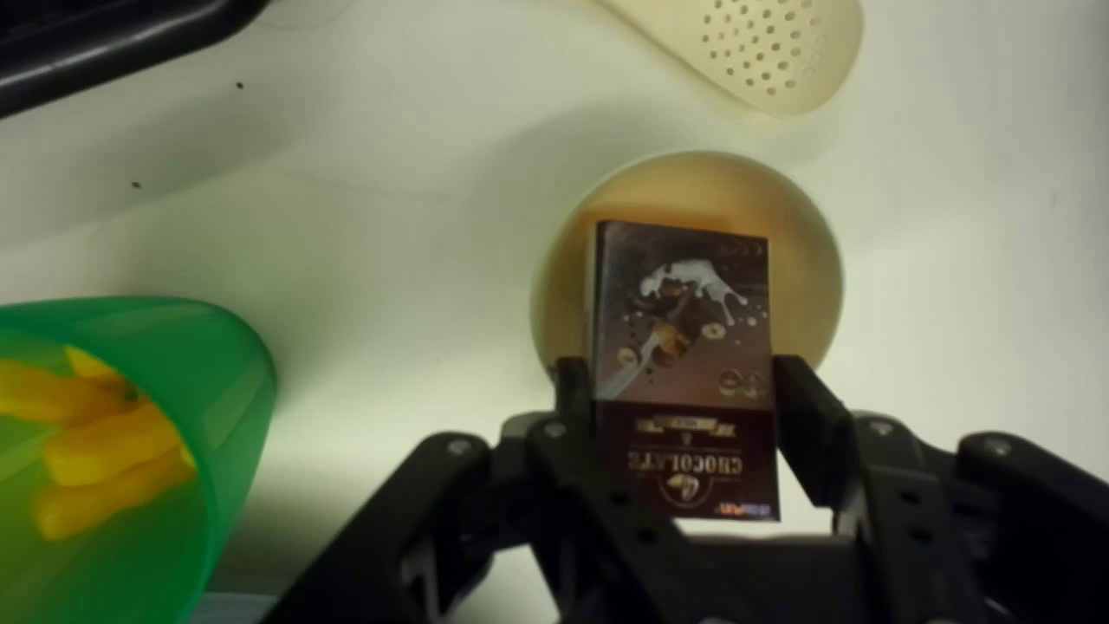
Looking at this photo, what's the depth of the brown chocolate box? Answer in a sentence. The brown chocolate box is at a depth of 15.1 cm.
Give your best guess for how wide the brown chocolate box is. Answer in a sentence. The true width of the brown chocolate box is 4.3 cm.
How long would the brown chocolate box be if I held it up to a ruler? Answer in a sentence. In the real world, the longest dimension of the brown chocolate box is about 6.7 cm.
